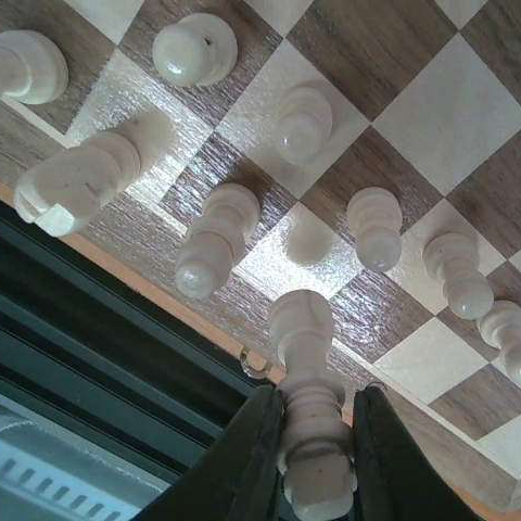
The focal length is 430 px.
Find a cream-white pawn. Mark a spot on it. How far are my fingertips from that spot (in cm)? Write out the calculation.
Where the fingertips would meet: at (320, 410), depth ≈ 9.5 cm
Cream-white pawn: at (24, 67), depth ≈ 9.9 cm
Forward = object depth - fingertip depth = 9.9 - 9.5 = 0.4 cm
Right of the fingertips ≈ -7.0 cm
Down from the fingertips ≈ -7.9 cm
Straight-line distance = sqrt(forward^2 + right^2 + down^2) = sqrt(0.4^2 + (-7.0)^2 + (-7.9)^2) = 10.6 cm
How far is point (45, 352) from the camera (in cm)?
19.3
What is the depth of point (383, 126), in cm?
11.4
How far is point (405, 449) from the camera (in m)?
0.064
